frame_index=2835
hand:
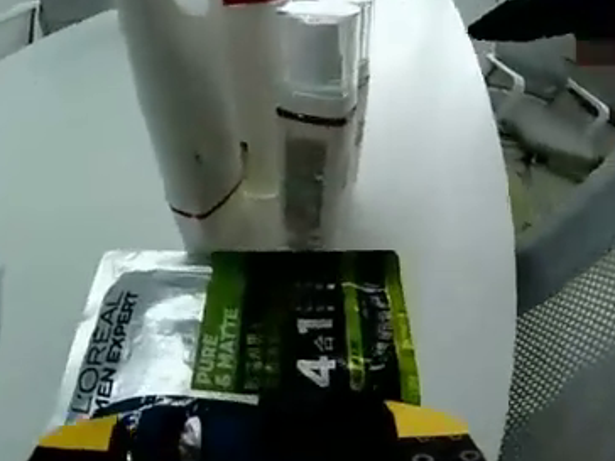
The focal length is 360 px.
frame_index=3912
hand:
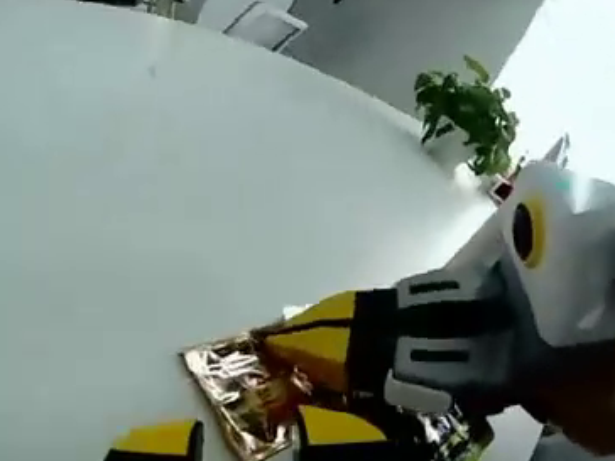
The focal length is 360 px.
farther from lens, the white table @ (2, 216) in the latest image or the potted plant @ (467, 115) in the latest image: The potted plant
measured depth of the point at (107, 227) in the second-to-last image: 8 inches
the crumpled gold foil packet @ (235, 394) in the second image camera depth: 6 inches
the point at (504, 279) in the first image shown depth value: 7 inches
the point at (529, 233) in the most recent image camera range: 5 inches
